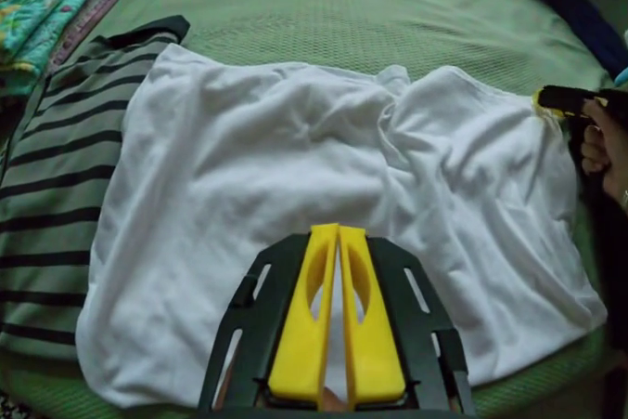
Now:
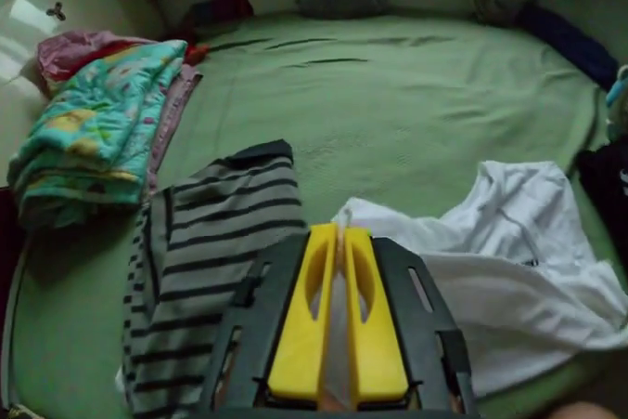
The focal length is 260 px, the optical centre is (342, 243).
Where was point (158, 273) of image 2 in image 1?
[5, 168]
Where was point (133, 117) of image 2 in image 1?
[49, 5]
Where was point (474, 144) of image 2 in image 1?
[436, 56]
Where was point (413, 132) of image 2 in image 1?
[357, 27]
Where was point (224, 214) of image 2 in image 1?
[76, 96]
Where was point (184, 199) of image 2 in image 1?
[54, 83]
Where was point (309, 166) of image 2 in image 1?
[199, 46]
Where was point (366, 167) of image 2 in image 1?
[273, 51]
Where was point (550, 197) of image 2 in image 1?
[528, 145]
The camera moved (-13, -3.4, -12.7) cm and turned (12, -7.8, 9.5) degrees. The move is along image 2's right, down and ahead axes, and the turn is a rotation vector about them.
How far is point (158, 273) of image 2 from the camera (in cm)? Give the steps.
Same point in image 1: (5, 168)
Lens distortion: too large to triangulate
Depth by eye ≈ 32.8 cm
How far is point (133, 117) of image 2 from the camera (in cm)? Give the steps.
Same point in image 1: (49, 5)
Lens distortion: too large to triangulate
Depth by eye ≈ 41.2 cm
